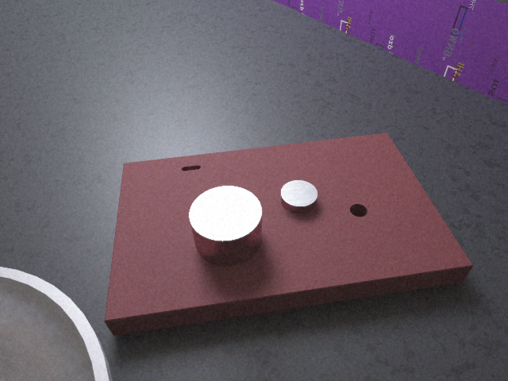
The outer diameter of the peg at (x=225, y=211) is 4cm.
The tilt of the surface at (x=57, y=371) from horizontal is 41°.
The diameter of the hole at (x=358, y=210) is 1cm.
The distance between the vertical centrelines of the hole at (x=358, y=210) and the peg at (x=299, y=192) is 4cm.
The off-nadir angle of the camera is 44°.
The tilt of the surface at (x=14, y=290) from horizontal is 80°.
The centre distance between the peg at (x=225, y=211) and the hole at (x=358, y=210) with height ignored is 9cm.
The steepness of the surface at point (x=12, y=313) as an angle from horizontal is 59°.
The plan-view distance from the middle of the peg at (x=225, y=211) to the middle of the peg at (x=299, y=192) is 6cm.
